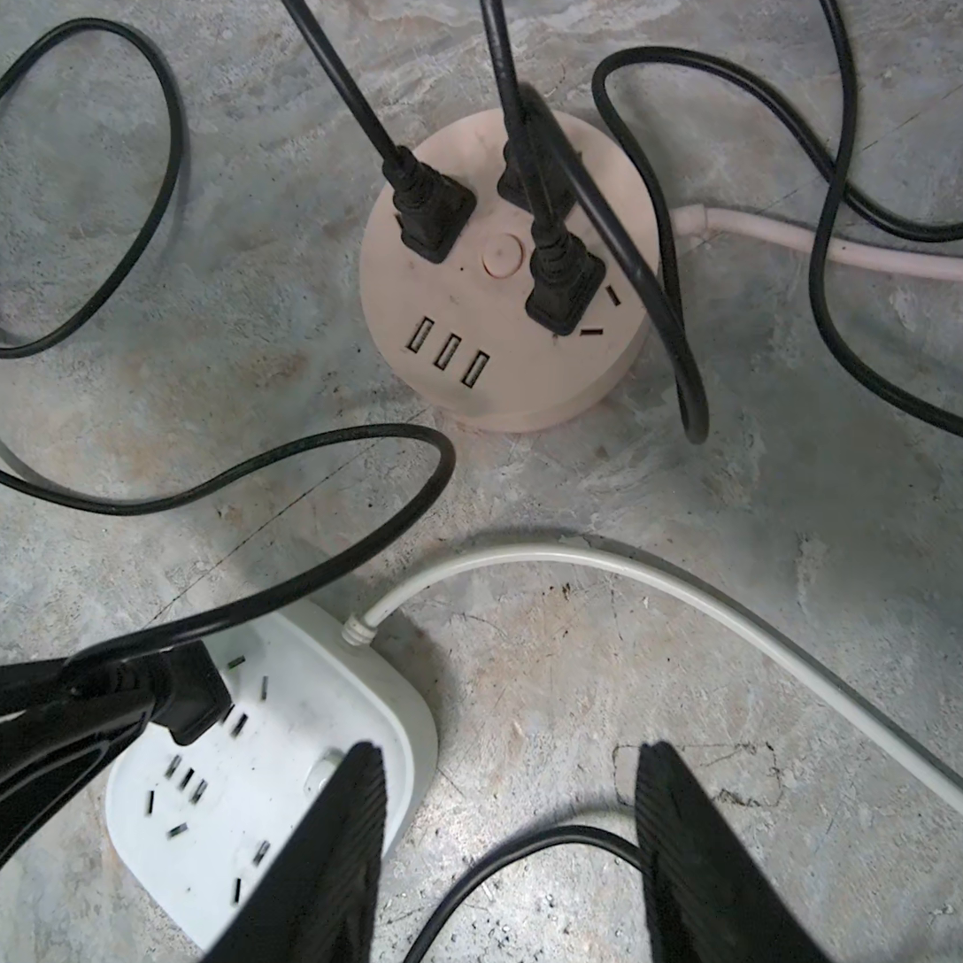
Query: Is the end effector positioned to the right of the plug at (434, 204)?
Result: yes
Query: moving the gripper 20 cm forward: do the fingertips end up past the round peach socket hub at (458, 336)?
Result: yes
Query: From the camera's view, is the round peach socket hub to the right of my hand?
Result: no
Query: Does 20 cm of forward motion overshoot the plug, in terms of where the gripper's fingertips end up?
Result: yes
